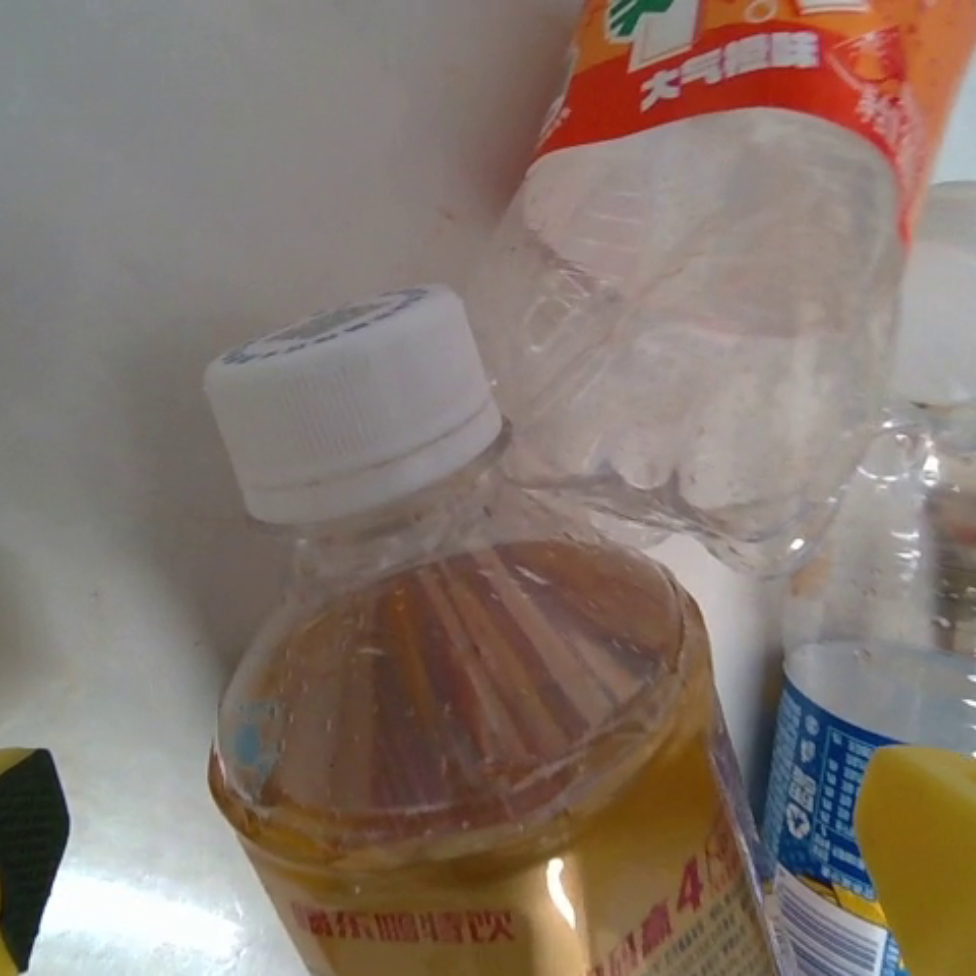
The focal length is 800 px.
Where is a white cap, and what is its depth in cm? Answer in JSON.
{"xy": [346, 411], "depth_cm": 7.7}
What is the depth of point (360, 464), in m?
0.079
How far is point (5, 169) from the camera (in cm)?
9.5
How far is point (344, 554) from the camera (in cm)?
8.7
